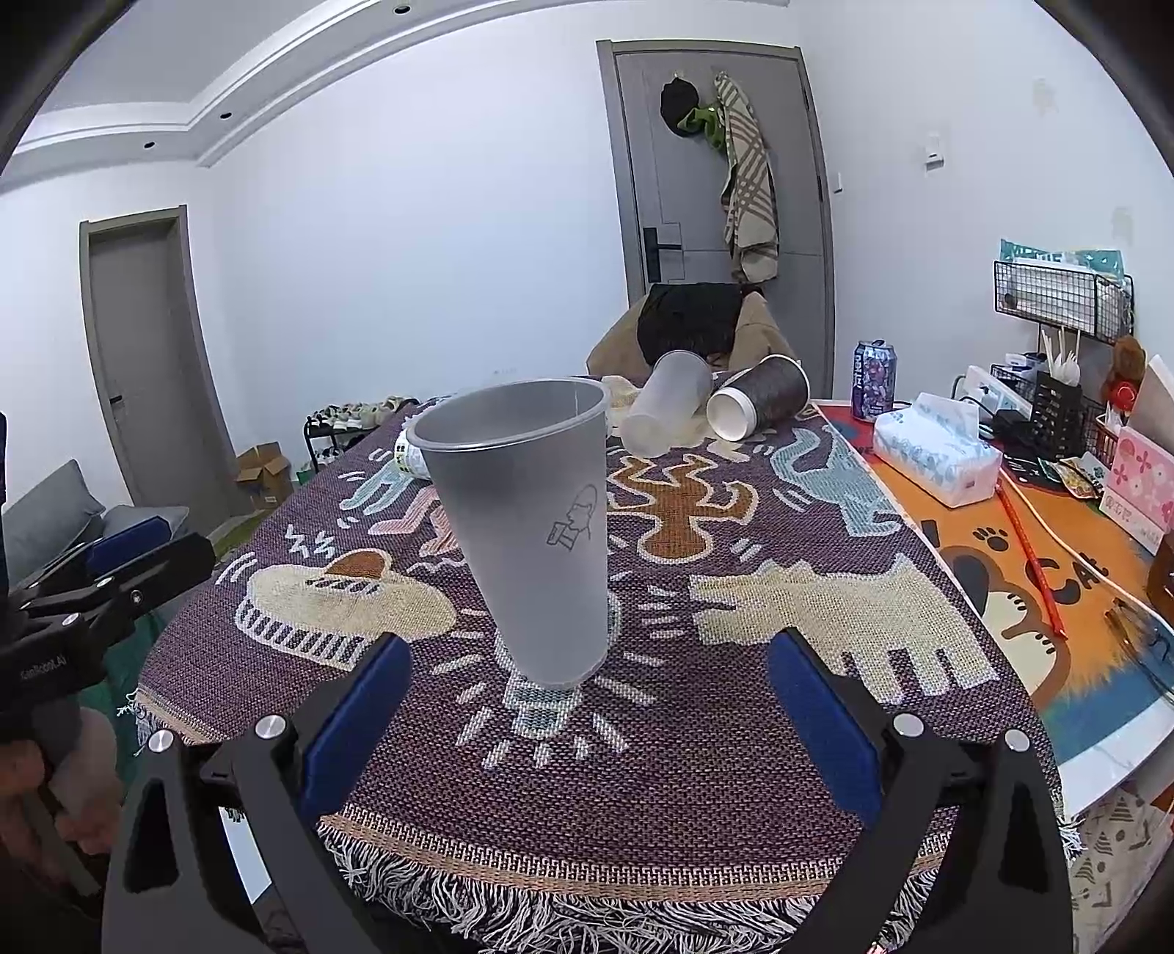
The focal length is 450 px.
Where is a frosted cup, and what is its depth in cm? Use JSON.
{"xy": [515, 459], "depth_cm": 15.6}
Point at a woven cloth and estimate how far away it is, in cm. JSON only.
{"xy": [654, 806], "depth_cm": 16.6}
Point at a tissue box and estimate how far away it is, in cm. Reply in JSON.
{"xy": [931, 442], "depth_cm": 35.3}
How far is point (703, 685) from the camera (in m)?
0.225
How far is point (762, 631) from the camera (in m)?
0.250
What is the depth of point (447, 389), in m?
2.028
